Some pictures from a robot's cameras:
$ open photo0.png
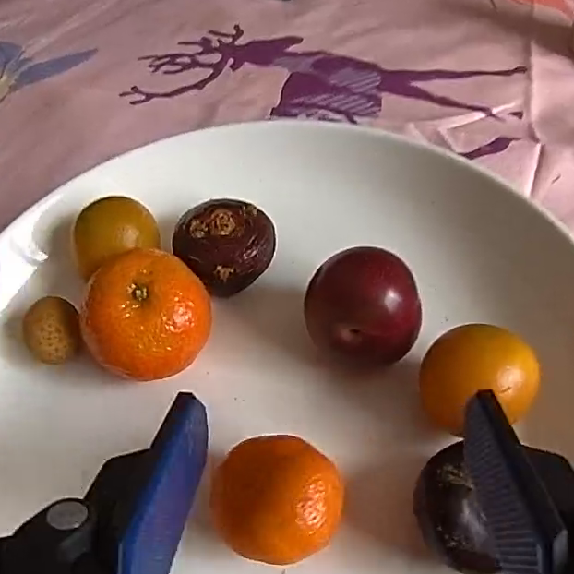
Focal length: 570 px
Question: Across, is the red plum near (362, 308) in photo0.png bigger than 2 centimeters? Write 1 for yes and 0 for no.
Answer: 1

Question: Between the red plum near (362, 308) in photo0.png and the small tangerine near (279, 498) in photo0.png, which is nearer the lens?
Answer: The small tangerine.

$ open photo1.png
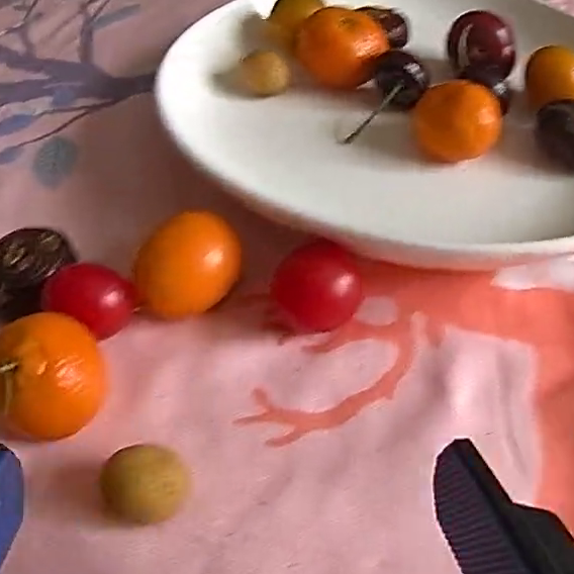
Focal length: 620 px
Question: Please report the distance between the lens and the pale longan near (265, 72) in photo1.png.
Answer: 29.6 centimeters.

